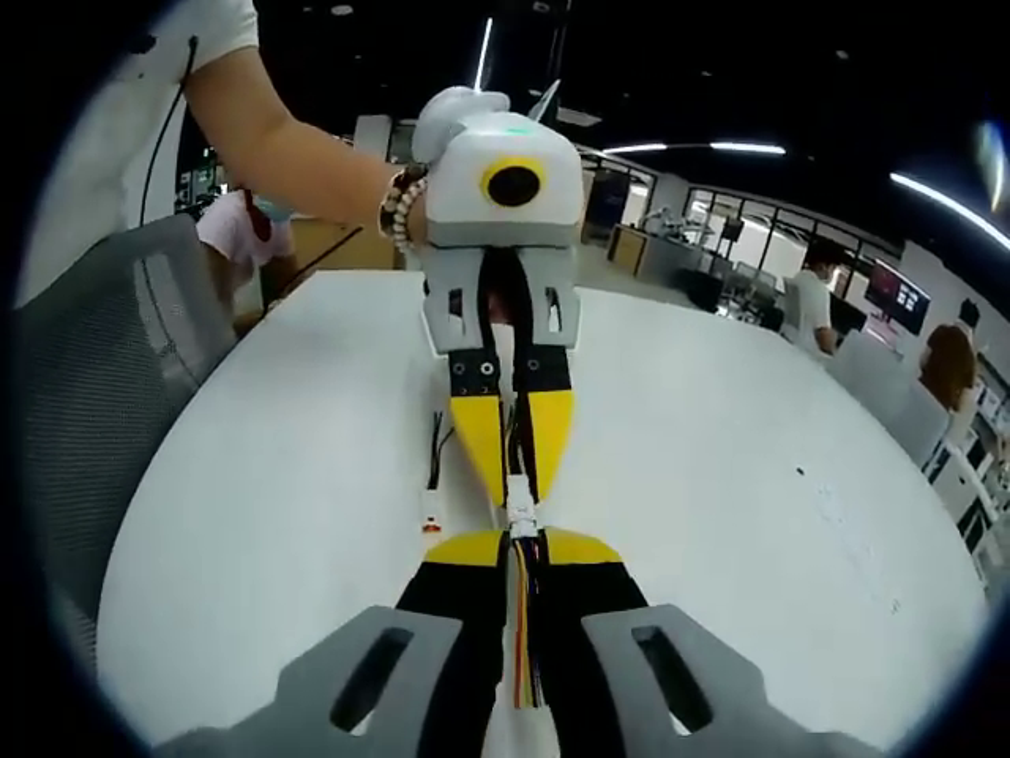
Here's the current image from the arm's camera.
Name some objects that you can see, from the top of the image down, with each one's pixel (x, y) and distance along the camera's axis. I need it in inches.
1. beaded bracelet: [406, 187]; 7.6 in
2. computer monitor: [731, 229]; 142.3 in
3. wooden cabinet: [627, 245]; 186.1 in
4. gray mesh chair: [720, 267]; 174.1 in
5. gray mesh chair: [764, 291]; 155.3 in
6. white office chair: [791, 327]; 63.5 in
7. black cable: [437, 446]; 8.7 in

